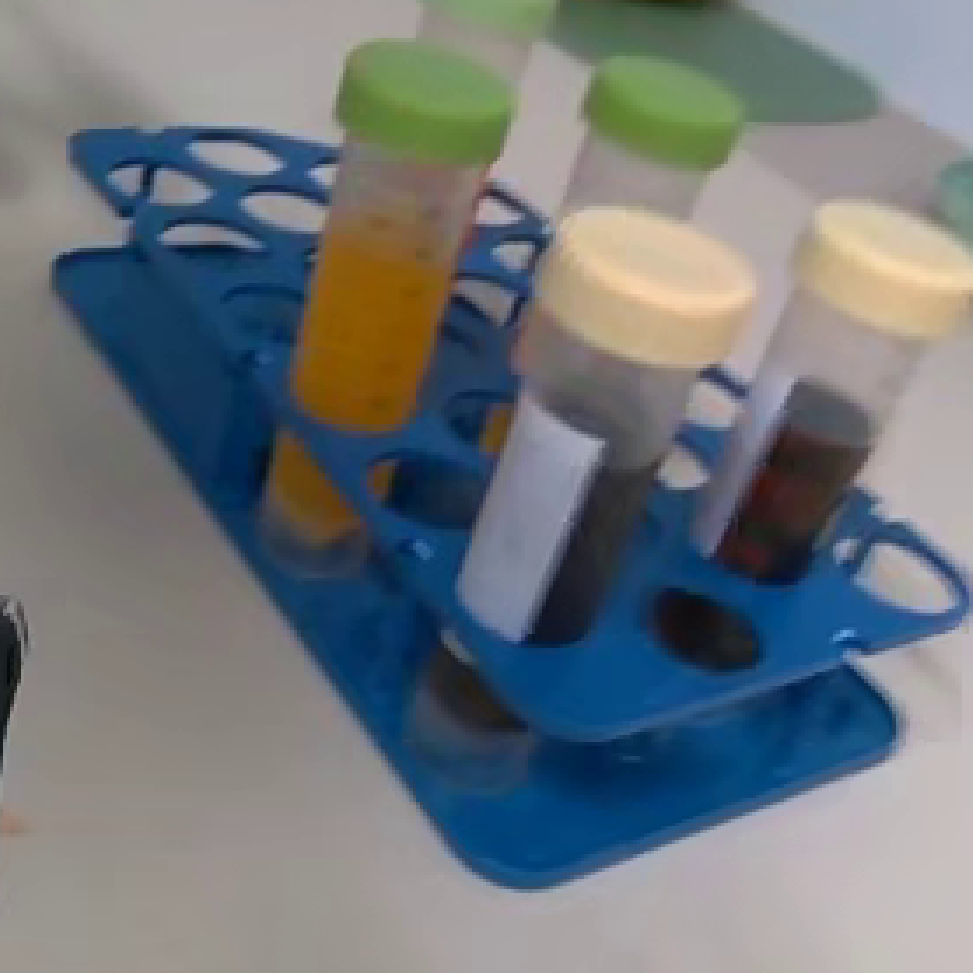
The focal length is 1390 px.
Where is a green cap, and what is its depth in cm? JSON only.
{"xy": [421, 103], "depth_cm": 26.4}
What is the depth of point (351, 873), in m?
0.261
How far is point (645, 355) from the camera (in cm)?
23.0
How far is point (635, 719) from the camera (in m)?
0.257
